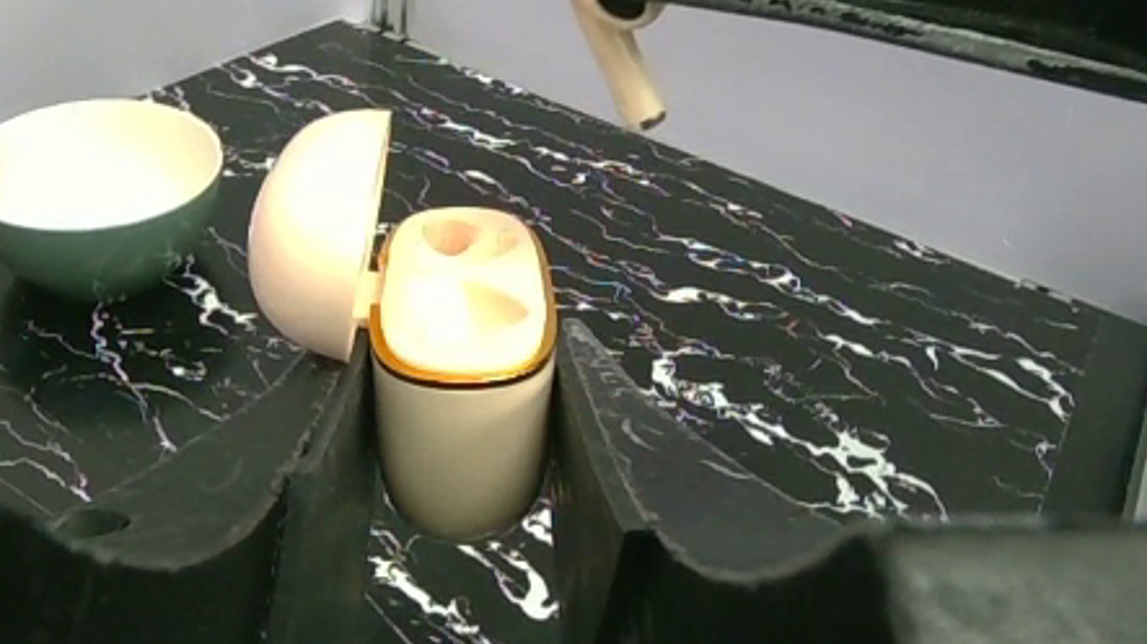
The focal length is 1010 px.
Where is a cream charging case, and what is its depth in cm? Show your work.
Pixel: (454, 301)
Edge pixels: (301, 130), (539, 478)
Size in pixels = √((539 - 301)² + (478 - 130)²) = 422 px
True size ≈ 5.2 cm
Depth = focal length · true size / size in pixels = 1010 · 5.2 / 422 = 12.4 cm
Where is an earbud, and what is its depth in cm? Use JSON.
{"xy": [609, 34], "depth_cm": 13.2}
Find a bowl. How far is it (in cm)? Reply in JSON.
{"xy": [91, 192], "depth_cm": 65.2}
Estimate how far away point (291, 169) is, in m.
0.119
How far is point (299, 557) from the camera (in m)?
0.076
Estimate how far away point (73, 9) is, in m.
0.759
